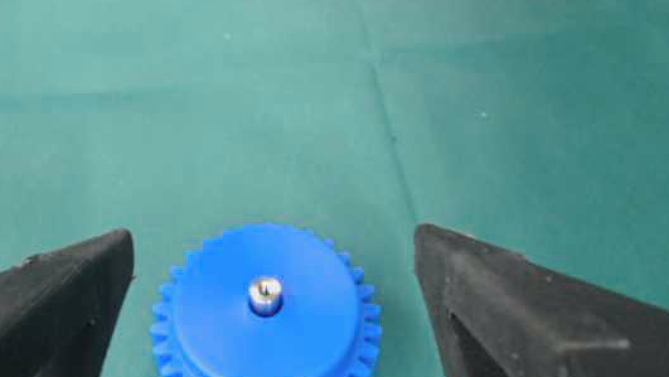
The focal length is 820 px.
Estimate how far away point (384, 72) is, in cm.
41.8
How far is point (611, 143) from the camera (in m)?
0.389
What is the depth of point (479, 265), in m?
0.119
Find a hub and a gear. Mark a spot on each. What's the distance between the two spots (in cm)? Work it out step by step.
Hub: at (265, 295), depth ≈ 29.0 cm
Gear: at (265, 339), depth ≈ 28.4 cm
Difference in the image plane ≈ 1.5 cm
Depth difference = 29.0 - 28.4 = 0.6 cm
Distance = sqrt(difference in the image plane^2 + depth difference^2) = sqrt(1.5^2 + 0.6^2) = 1.6 cm
